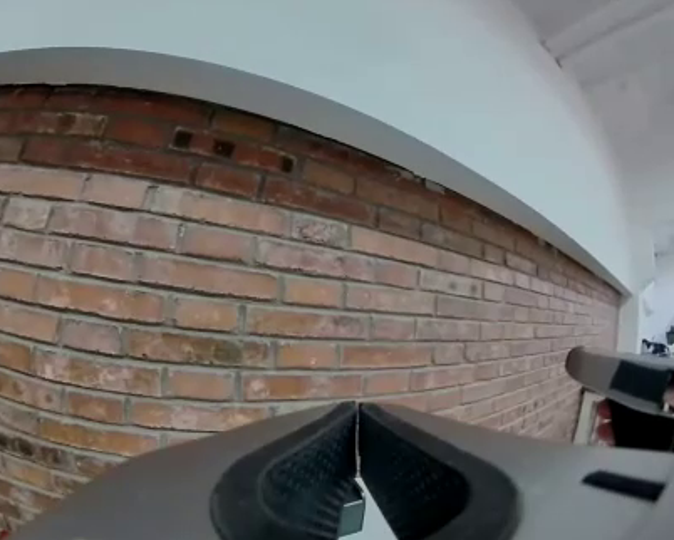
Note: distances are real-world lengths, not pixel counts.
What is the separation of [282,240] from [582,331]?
1636 millimetres

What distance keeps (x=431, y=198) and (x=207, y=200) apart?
504 mm

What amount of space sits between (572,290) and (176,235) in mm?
1567

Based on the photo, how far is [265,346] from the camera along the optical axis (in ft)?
1.386

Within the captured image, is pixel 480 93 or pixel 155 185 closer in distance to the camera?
pixel 155 185

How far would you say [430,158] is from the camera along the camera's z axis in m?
0.465

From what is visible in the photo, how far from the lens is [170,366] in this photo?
1.177 feet

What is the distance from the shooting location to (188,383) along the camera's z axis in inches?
14.42

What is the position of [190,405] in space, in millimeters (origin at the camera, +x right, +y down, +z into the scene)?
(-247, 221, 362)

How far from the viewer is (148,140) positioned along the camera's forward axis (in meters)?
0.373

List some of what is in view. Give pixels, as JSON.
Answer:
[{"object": "brick wall", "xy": [72, 285]}]

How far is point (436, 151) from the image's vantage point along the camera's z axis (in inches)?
17.29

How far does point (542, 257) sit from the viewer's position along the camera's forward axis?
83.2 cm

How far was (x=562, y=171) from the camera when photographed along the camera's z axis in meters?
0.721

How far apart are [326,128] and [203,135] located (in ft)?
0.733

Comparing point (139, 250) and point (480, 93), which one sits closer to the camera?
point (139, 250)

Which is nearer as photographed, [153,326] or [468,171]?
[153,326]

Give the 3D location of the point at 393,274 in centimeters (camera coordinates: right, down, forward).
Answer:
(12.1, 0.9, 53.9)
